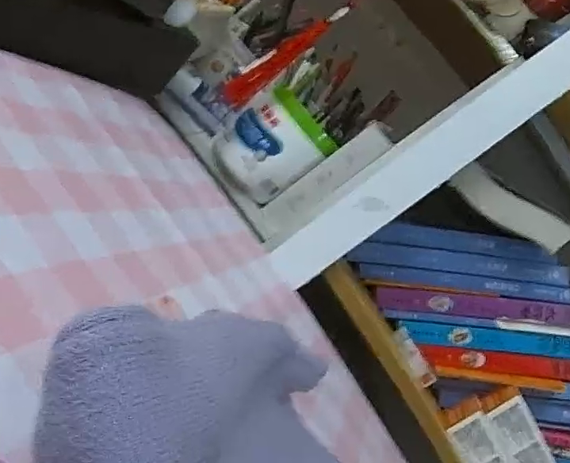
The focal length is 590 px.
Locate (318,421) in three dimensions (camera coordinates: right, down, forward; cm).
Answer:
(2.2, 11.6, 35.4)

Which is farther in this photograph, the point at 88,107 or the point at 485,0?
the point at 485,0

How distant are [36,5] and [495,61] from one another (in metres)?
0.422

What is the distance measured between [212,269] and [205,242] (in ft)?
0.105

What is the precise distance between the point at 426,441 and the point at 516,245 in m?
0.216

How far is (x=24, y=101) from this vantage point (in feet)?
0.956

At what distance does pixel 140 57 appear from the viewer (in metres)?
0.475

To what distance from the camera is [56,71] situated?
14.53 inches

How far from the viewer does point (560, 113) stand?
54.2 cm

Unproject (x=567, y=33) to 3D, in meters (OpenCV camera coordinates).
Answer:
(0.247, -0.181, 0.454)

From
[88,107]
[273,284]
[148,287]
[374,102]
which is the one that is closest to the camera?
[148,287]

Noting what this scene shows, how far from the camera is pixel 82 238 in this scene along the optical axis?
0.248 meters

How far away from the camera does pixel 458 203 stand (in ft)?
1.930

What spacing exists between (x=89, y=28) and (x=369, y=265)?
339mm

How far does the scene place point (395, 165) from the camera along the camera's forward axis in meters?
0.488

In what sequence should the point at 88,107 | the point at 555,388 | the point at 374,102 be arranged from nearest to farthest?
the point at 88,107 < the point at 555,388 < the point at 374,102

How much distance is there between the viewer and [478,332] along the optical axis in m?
0.561

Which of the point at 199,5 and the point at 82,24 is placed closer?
the point at 82,24

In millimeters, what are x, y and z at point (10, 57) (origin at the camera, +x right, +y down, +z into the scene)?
(-157, -111, 318)

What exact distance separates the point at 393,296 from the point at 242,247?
187mm

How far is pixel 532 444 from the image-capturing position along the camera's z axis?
50.0cm

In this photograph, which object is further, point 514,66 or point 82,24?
point 514,66

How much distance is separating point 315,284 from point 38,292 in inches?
16.40
